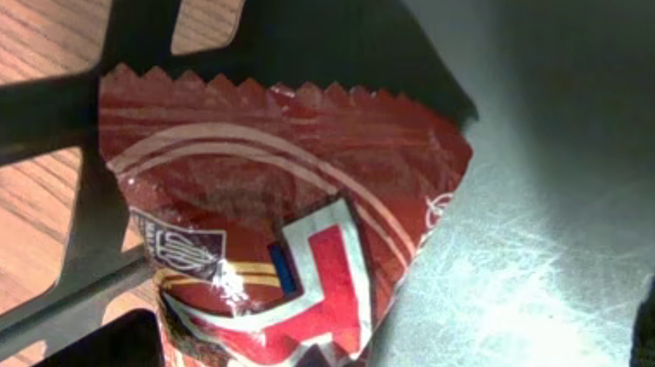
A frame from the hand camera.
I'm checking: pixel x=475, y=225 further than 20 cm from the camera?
No
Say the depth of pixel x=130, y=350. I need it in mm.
92 mm, roughly.
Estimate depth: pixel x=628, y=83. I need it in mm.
Somewhere near 77 mm.
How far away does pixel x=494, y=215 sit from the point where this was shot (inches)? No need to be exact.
I'd estimate 4 in.
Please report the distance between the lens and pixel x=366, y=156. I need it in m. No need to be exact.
Around 0.08 m.
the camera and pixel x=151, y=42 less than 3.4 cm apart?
No
